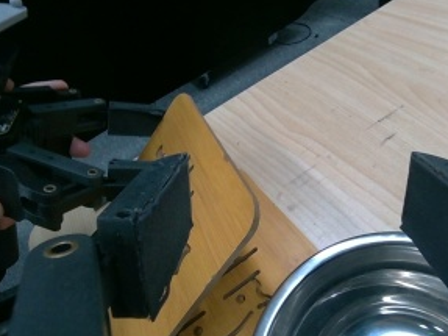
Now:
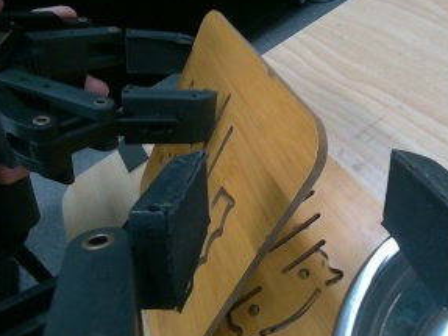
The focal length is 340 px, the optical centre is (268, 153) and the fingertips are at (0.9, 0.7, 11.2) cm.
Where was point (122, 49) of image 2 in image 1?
[105, 117]
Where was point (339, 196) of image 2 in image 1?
[274, 232]
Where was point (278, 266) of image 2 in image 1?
[221, 293]
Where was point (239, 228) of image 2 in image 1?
[192, 268]
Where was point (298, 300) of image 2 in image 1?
[235, 321]
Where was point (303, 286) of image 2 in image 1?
[239, 309]
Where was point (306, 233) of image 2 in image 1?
[245, 264]
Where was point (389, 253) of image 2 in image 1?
[306, 271]
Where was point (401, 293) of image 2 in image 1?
[315, 303]
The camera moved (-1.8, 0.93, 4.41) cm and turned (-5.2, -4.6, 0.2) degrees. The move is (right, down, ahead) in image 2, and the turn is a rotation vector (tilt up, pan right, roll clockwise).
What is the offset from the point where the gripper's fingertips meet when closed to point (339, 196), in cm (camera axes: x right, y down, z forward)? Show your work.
In image 1: (274, 232)
Lens distortion: small
Corrected for the turn = (274, 232) rotated by (5.2, 4.6, -0.2) degrees = (301, 200)
Parallax in x = 301 - 339 = -38 px
Pixels from centre = 301 - 268 = 33 px
Depth = (focal length * move right - pixels from centre * move ahead) / parallax = (340 * (-1.8) - 33 * 4.41) / (-38) = (-612 - 145.53) / (-38) = -757.53 / (-38) = 19.9 cm
Right of the camera = (x - centre x) * depth / focal length = (339 - 268) * 19.9 / 340 = 4.2 cm
Down from the camera = (y - centre y) * depth / focal length = (196 - 153) * 19.9 / 340 = 2.5 cm
From the fingertips = (right, down, depth) - fingertips = (4.2, 2.5, 19.9) - (0.9, 0.7, 11.2) = (3.3, 1.8, 8.7) cm
Is that point where the fingertips would close? no
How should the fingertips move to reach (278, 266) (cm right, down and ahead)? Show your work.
In image 1: (221, 293)
Lens distortion: small
Corrected for the turn = (221, 293) rotated by (5.2, 4.6, -0.2) degrees = (250, 257)
Parallax in x = 250 - 278 = -28 px
Pixels from centre = 250 - 268 = -18 px
Depth = (focal length * move right - pixels from centre * move ahead) / parallax = (340 * (-1.8) - (-18) * 4.41) / (-28) = (-612 - (-79.38)) / (-28) = -532.62 / (-28) = 19.0 cm
Right of the camera = (x - centre x) * depth / focal length = (278 - 268) * 19.0 / 340 = 0.6 cm
Down from the camera = (y - centre y) * depth / focal length = (266 - 153) * 19.0 / 340 = 6.3 cm
From the fingertips = (right, down, depth) - fingertips = (0.6, 6.3, 19.0) - (0.9, 0.7, 11.2) = (-0.3, 5.6, 7.8) cm
Is that point where the fingertips would close? no
